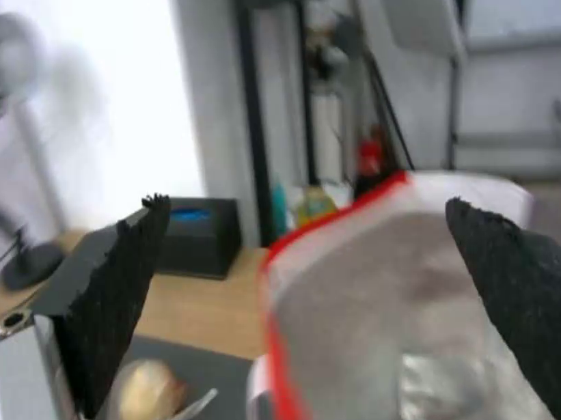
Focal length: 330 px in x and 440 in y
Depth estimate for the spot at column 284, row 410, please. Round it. 6 in
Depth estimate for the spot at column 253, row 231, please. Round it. 40 in
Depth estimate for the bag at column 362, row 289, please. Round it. 11 in
